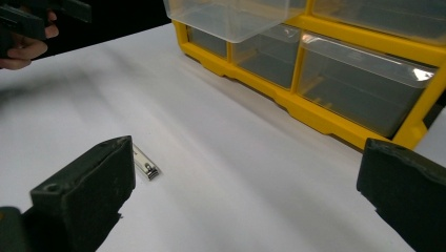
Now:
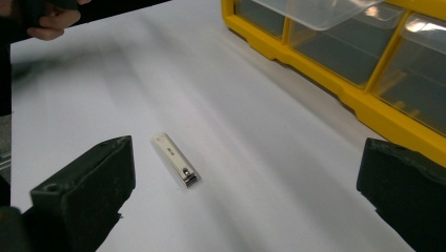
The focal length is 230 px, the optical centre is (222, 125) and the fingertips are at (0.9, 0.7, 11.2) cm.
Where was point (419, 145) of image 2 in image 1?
[338, 131]
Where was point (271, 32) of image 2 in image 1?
[219, 53]
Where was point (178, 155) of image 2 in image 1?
[141, 154]
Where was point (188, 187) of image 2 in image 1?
[151, 180]
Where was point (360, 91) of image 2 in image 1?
[288, 93]
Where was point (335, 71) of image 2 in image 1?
[269, 80]
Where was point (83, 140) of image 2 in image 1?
[52, 154]
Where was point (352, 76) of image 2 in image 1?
[283, 82]
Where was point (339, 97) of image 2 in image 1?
[274, 99]
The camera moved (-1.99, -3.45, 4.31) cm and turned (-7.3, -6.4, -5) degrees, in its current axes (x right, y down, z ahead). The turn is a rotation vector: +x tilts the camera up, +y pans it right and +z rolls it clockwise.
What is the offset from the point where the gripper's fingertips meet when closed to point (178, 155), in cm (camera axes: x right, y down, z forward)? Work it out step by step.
Match in image 1: (141, 154)
Lens distortion: small
Without the rotation = (141, 154) rotated by (7.3, 6.4, 5) degrees = (168, 118)
Parallax in y = 118 − 155 = -37 px
Pixels from centre = 118 − 125 = -7 px
Depth = (focal length × move down − pixels from centre × move ahead) / parallax = (230 × (-3.45) − (-7) × 4.31) / (-37) = (-793.5 − (-30.17)) / (-37) = -763.33 / (-37) = 20.6 cm
Right of the camera = (x − centre x) × depth / focal length = (178 − 222) × 20.6 / 230 = -3.9 cm
Down from the camera = (y − centre y) × depth / focal length = (155 − 125) × 20.6 / 230 = 2.7 cm
From the fingertips = (right, down, depth) − fingertips = (-3.9, 2.7, 20.6) − (0.9, 0.7, 11.2) = (-4.8, 2.0, 9.4) cm
Between the fingers? no
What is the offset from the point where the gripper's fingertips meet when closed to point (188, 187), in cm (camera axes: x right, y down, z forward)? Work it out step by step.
Match in image 1: (151, 180)
Lens distortion: small
Without the rotation = (151, 180) rotated by (7.3, 6.4, 5) degrees = (176, 144)
Parallax in y = 144 − 187 = -43 px
Pixels from centre = 144 − 125 = 19 px
Depth = (focal length × move down − pixels from centre × move ahead) / parallax = (230 × (-3.45) − 19 × 4.31) / (-43) = (-793.5 − 81.89) / (-43) = -875.39 / (-43) = 20.4 cm
Right of the camera = (x − centre x) × depth / focal length = (188 − 222) × 20.4 / 230 = -3.0 cm
Down from the camera = (y − centre y) × depth / focal length = (187 − 125) × 20.4 / 230 = 5.5 cm
From the fingertips = (right, down, depth) − fingertips = (-3.0, 5.5, 20.4) − (0.9, 0.7, 11.2) = (-3.9, 4.8, 9.2) cm
Between the fingers? no
